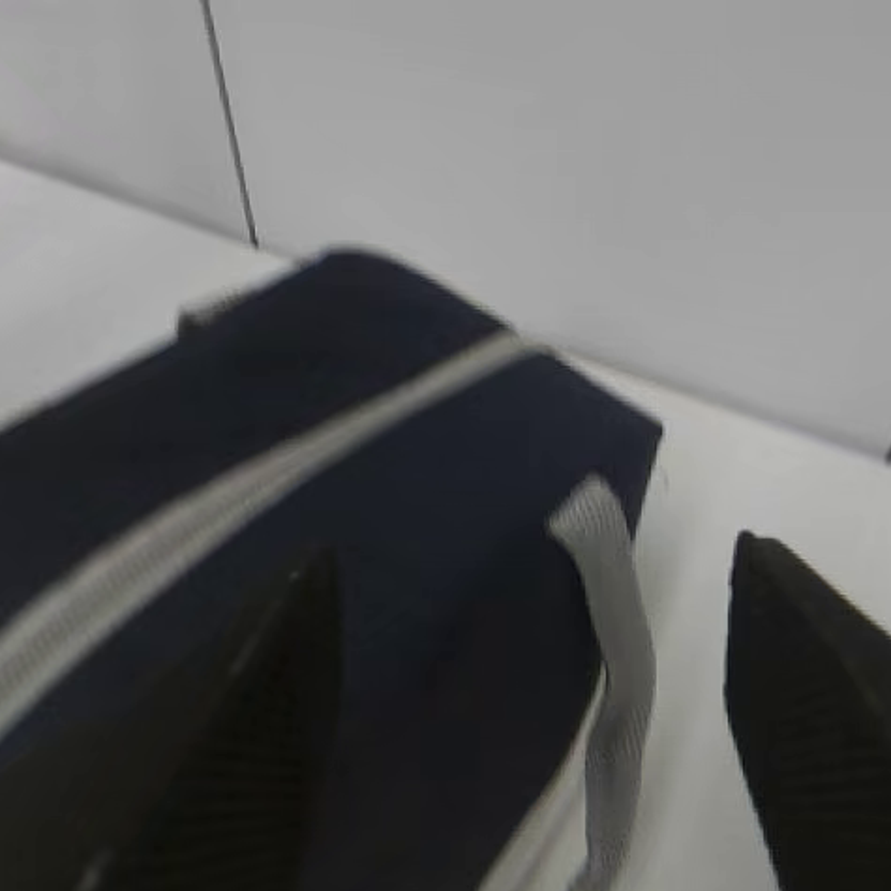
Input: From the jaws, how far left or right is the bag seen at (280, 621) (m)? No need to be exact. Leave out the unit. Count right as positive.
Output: -0.03
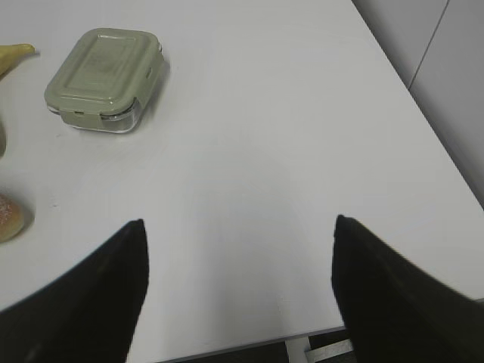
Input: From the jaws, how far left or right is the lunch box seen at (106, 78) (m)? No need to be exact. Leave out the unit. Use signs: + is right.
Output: -0.14
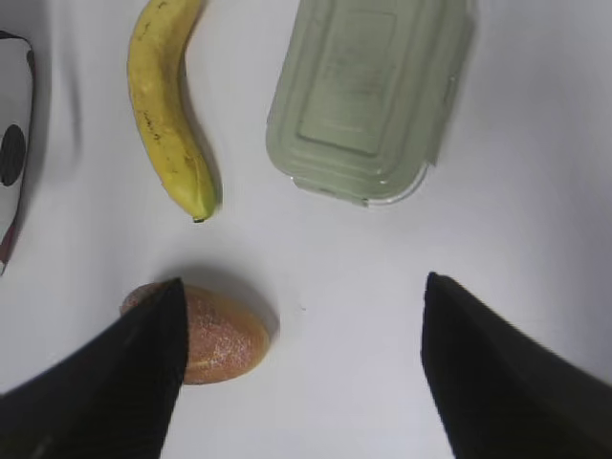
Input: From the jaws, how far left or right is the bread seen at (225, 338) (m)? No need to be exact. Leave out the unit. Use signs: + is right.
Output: -0.05
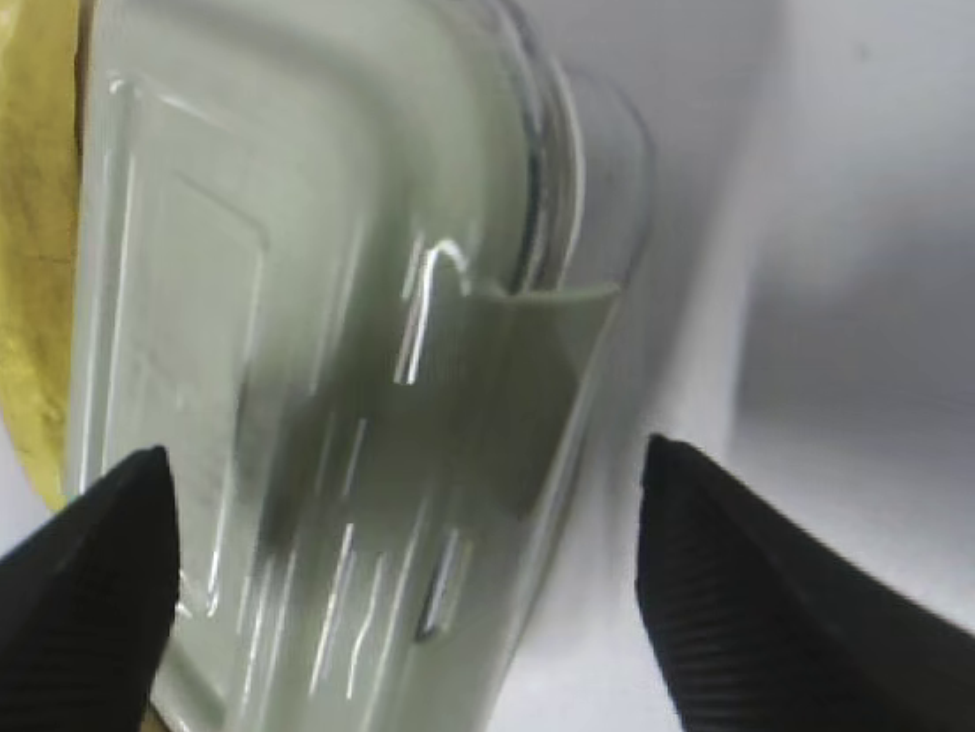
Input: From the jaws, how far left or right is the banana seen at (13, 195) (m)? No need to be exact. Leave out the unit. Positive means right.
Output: -0.12
